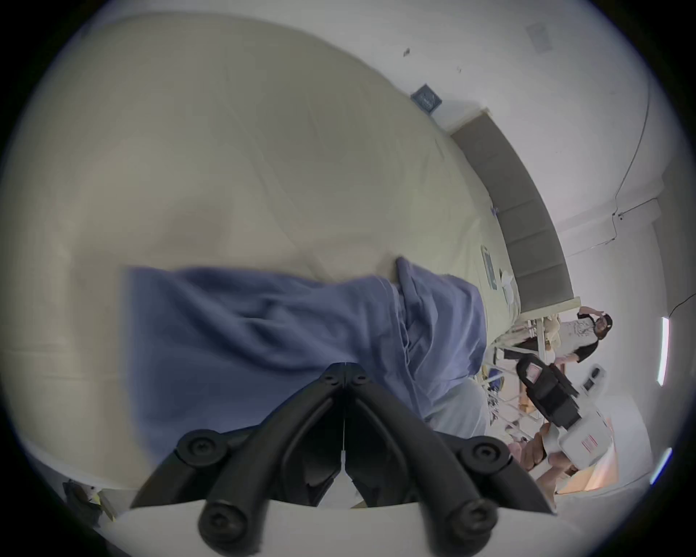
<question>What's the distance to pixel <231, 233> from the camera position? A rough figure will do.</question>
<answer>approx. 5 inches</answer>
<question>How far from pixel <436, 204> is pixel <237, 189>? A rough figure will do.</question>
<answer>approx. 15 inches</answer>
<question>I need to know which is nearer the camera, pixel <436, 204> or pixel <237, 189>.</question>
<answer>pixel <237, 189></answer>
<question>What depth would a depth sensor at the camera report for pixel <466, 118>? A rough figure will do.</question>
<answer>approx. 35 inches</answer>
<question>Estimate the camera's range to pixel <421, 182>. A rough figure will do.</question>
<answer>approx. 14 inches</answer>
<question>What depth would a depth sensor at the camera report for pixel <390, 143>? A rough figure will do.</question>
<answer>approx. 13 inches</answer>
